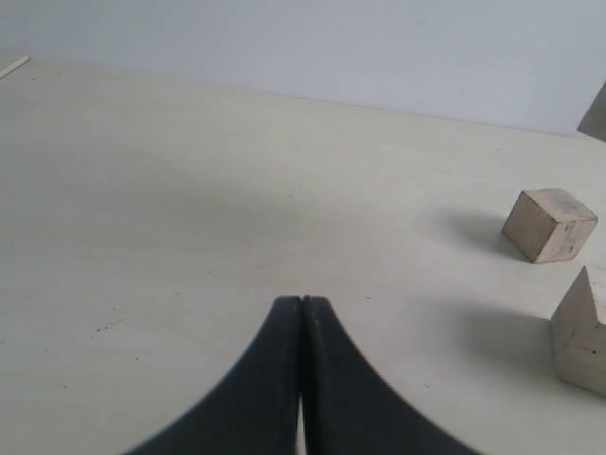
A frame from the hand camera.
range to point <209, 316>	0.330 m
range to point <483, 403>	0.295 m
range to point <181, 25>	0.631 m
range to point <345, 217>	0.442 m
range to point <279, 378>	0.079 m
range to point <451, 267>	0.399 m
